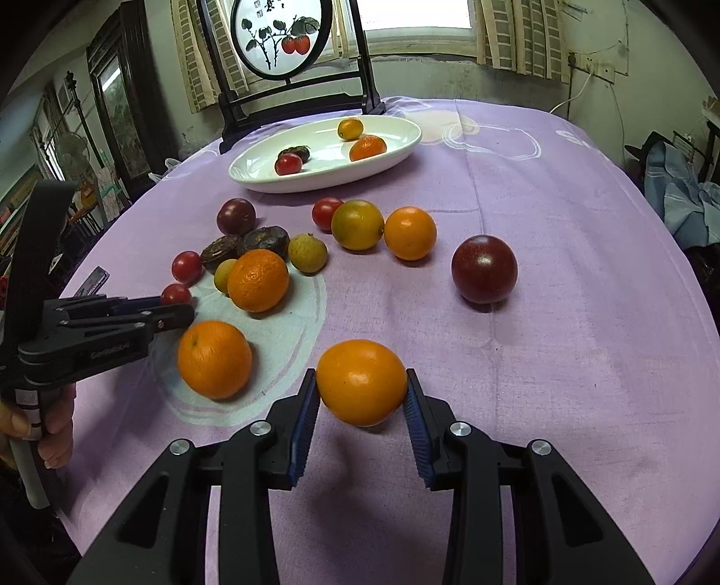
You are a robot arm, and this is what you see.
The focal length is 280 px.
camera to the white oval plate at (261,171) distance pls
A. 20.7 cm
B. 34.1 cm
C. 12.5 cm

B.

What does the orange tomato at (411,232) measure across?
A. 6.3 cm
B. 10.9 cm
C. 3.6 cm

C.

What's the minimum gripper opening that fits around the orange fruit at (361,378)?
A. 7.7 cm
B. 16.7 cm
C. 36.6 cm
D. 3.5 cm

D.

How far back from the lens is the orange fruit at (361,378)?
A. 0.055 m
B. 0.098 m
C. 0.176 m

B.

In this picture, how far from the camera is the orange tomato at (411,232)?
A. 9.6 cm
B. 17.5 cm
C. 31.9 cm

B.

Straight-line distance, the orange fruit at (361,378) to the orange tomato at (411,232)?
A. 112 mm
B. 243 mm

A.

